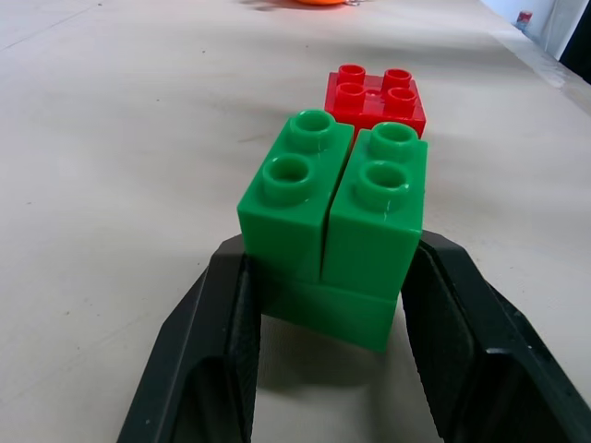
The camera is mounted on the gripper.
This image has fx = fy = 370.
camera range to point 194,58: 0.237 m
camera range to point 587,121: 0.195 m
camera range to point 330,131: 0.083 m
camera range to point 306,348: 0.087 m
